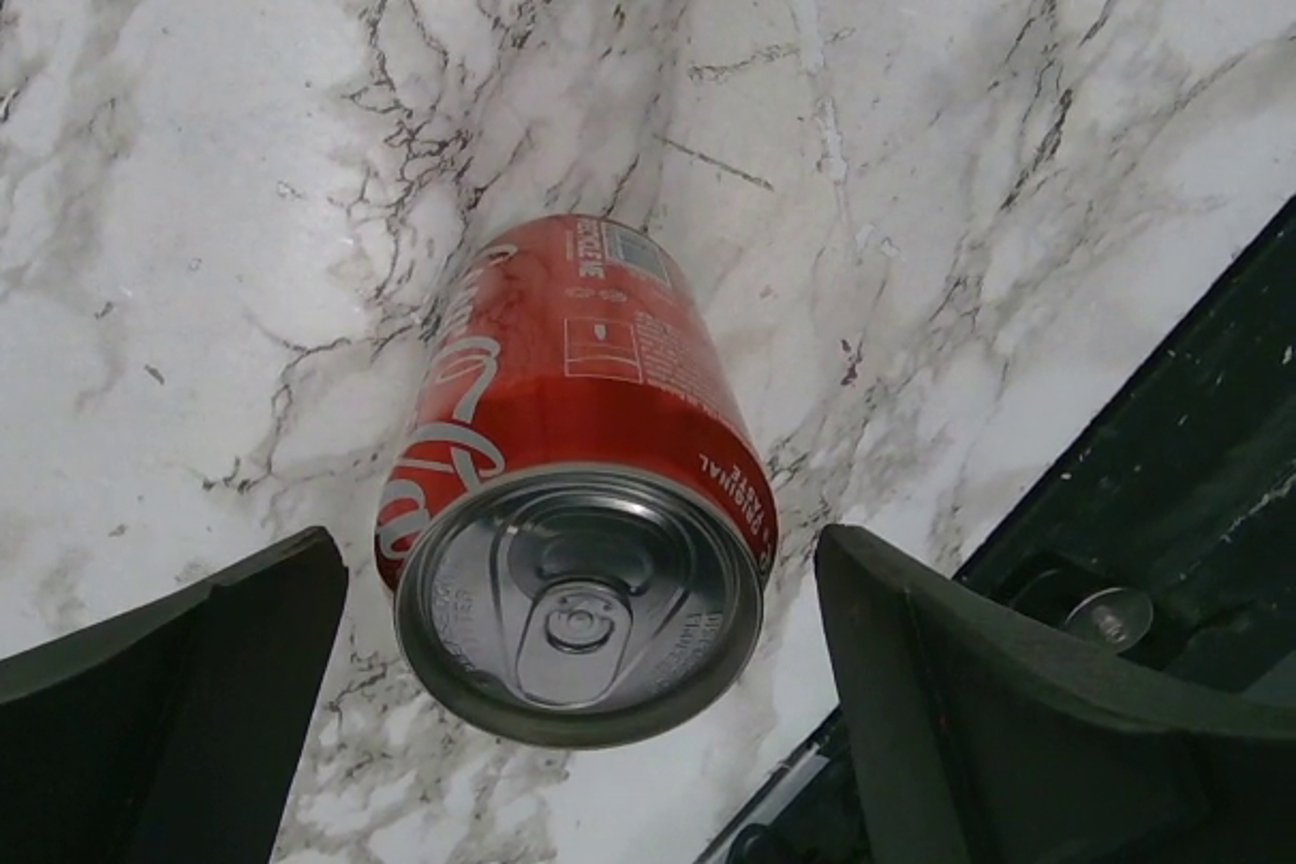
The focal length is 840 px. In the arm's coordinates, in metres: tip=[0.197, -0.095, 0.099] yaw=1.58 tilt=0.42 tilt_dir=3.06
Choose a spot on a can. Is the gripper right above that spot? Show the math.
Can: pixel (576, 533)
Where the gripper would land: (579, 543)
Error right in the image: about 0.000 m
Error up in the image: about 0.018 m
Image right, in the arm's axes = (cos(yaw), sin(yaw)) = (cos(1.58), sin(1.58)) = (-0.009, 1.000)
Image up, in the arm's axes = (-sin(yaw), cos(yaw)) = (-1.000, -0.009)
Move = error right * image right + error up * image up = 0.000 * (-0.009, 1.000) + 0.018 * (-1.000, -0.009) = (-0.018, 0.000) m
Target = tip + move = (0.197, -0.095) + (-0.018, 0.000) = (0.179, -0.095) m
Distance to move = sqrt((-0.018)^2 + 0.000^2) = 0.018 m
Lined up (within 0.02 m)? 0.018 < 0.02, so yes
